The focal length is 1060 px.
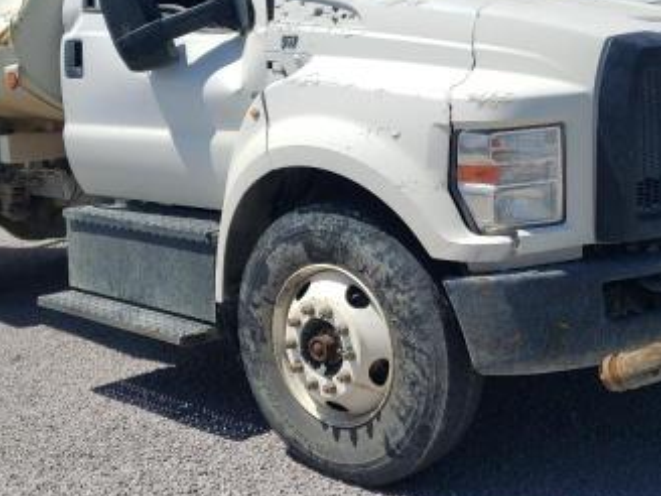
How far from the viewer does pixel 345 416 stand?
13.0 ft

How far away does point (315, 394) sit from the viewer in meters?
3.99

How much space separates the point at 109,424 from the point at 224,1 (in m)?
1.88

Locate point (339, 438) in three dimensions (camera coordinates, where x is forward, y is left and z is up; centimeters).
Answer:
(394, -3, -70)

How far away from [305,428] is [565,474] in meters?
0.98

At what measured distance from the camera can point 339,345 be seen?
3890mm

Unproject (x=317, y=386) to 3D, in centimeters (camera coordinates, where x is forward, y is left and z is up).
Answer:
(398, 5, -51)

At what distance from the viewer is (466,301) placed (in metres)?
3.46

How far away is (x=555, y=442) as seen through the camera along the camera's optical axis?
4271 mm

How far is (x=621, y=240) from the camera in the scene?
353cm

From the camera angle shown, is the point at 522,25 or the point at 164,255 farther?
the point at 164,255

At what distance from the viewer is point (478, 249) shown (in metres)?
3.42

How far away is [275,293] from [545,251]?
1.10 m

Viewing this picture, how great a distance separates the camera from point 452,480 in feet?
12.9

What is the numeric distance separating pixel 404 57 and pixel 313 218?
26.5 inches

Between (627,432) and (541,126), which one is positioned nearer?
(541,126)

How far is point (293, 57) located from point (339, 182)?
545 mm

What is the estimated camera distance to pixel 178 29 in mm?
4418

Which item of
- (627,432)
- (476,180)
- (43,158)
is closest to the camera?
(476,180)

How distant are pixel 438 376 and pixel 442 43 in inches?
45.9

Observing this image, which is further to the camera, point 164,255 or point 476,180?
point 164,255

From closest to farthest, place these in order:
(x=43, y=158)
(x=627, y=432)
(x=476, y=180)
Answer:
(x=476, y=180)
(x=627, y=432)
(x=43, y=158)

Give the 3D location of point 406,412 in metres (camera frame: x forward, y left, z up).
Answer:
(3.68, -0.26, -0.56)
